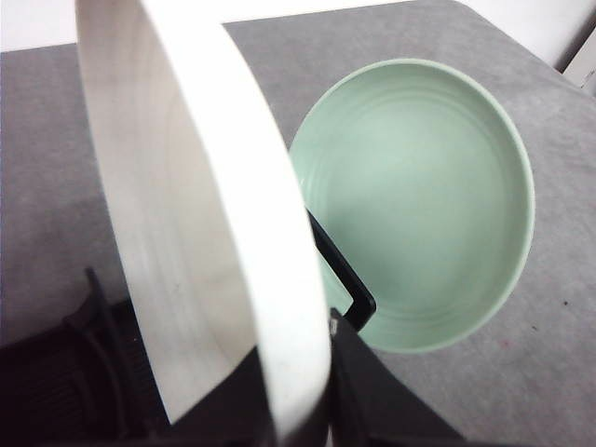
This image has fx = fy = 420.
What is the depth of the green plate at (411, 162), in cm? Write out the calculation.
True span: about 18.7 cm
Opposite edges: (368, 66), (479, 326)
Span in the image = sqrt((479 - 368)^2 + (326 - 66)^2) = 283 px
Distance = focal length * true span / span in the image = 420 * 18.7 / 283 = 27.8 cm
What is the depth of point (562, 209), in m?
0.494
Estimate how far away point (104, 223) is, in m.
0.363
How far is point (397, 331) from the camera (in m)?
0.304
